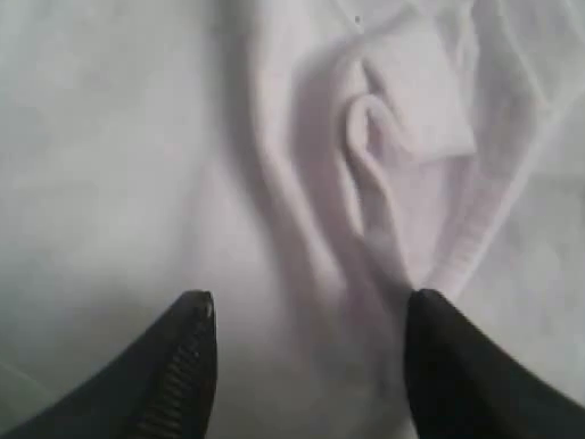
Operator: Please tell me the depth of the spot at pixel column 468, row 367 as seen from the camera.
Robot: 3.4 inches
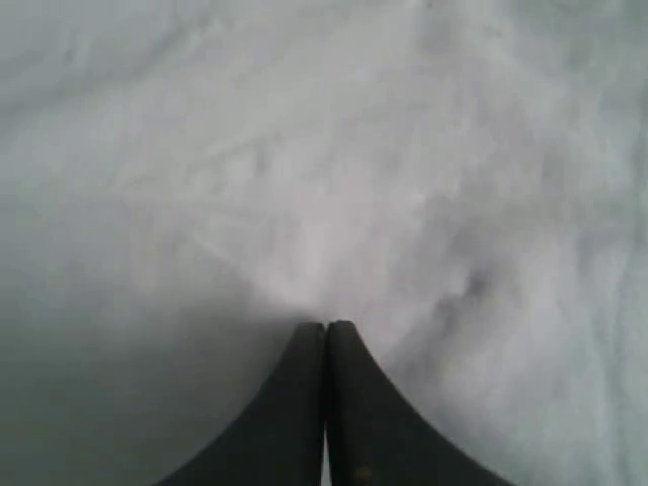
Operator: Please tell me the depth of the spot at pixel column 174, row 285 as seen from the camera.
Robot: 5.0 inches
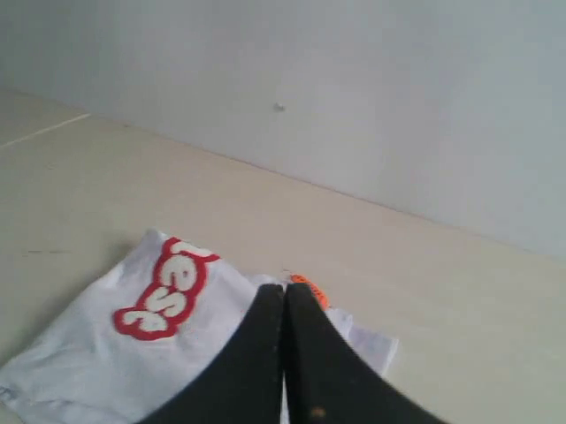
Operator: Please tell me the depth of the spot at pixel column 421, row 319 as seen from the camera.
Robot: 20.1 inches
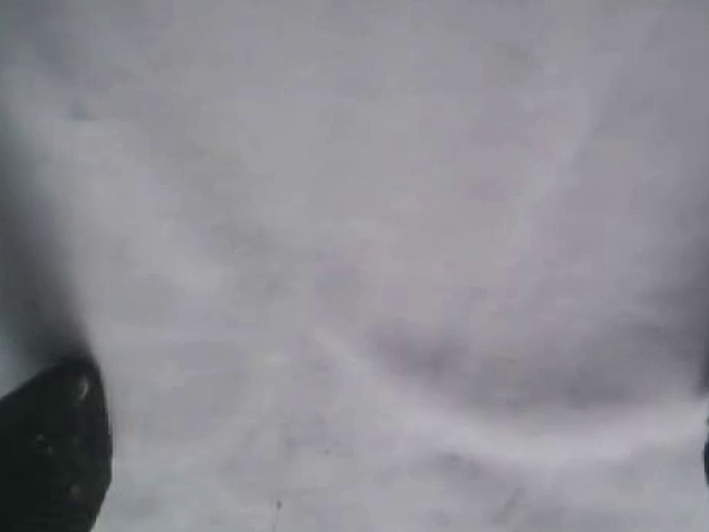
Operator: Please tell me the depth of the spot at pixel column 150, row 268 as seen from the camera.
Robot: 4.6 inches
